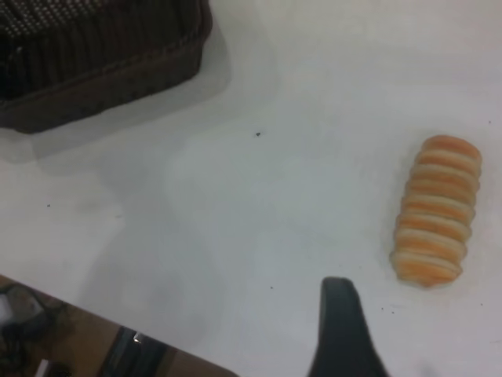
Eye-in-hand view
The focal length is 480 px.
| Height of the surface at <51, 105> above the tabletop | 7.0 cm |
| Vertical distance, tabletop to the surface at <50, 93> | 9.3 cm |
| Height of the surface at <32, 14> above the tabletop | 6.8 cm |
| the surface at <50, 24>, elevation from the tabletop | 4.7 cm |
